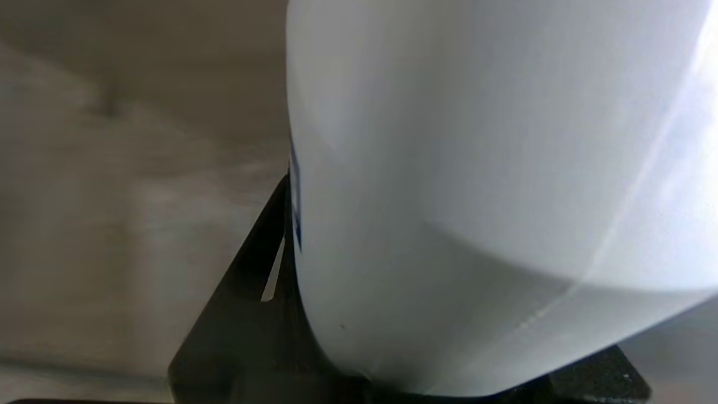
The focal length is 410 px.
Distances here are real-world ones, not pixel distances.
* **distance from the spot at column 247, row 339 to the spot at column 249, row 315:** 0.2 in
* **camera-to-spot at column 231, row 349 distance:** 2.6 in
* **the spot at column 247, row 339 depth estimate:** 2.7 in
